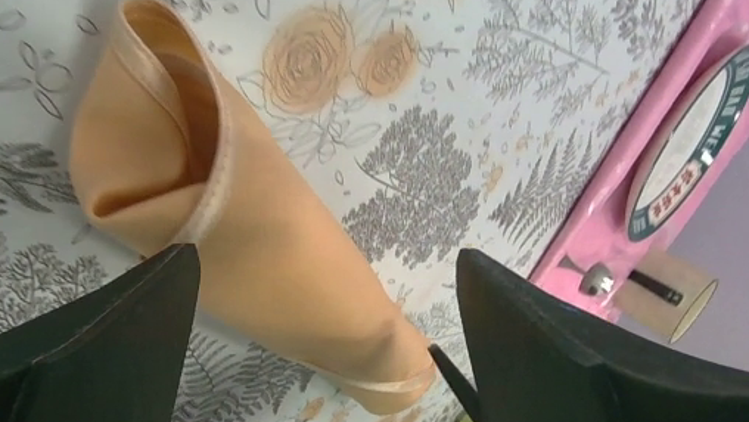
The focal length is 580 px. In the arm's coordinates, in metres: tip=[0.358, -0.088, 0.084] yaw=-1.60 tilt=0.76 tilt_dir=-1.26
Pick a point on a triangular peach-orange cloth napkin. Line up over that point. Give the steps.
Triangular peach-orange cloth napkin: at (176, 163)
Spot straight below the gripper: (254, 203)
Offset right in the picture ≈ -0.016 m
Offset up in the picture ≈ 0.016 m
Picture right, in the arm's axes = (cos(yaw), sin(yaw)) = (cos(-1.60), sin(-1.60)) = (-0.029, -1.000)
Picture up, in the arm's axes = (-sin(yaw), cos(yaw)) = (1.000, -0.029)
Move = offset right * picture right + offset up * picture up = -0.016 * (-0.029, -1.000) + 0.016 * (1.000, -0.029) = (0.016, 0.016) m
Target = tip + move = (0.358, -0.088) + (0.016, 0.016) = (0.374, -0.072) m
Length of the move = sqrt(0.016^2 + 0.016^2) = 0.023 m
Lined up before moving (within 0.02 m)? 0.023 >= 0.02, so no
